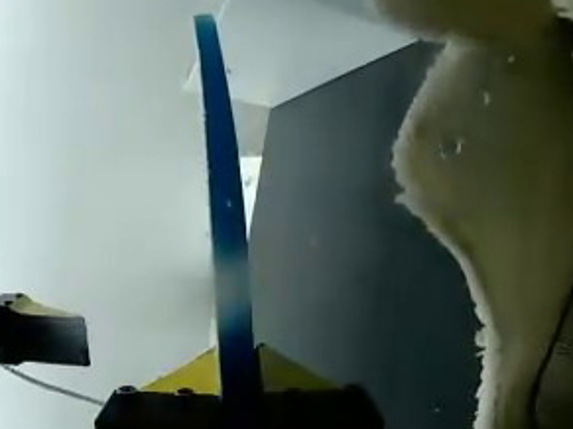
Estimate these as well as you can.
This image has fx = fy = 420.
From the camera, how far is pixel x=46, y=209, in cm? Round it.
131cm
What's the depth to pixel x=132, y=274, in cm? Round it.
145cm
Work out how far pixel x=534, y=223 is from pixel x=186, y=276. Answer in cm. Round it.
149cm
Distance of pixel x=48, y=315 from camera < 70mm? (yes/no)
no
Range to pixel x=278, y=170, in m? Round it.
0.56m
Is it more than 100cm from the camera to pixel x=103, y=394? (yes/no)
yes
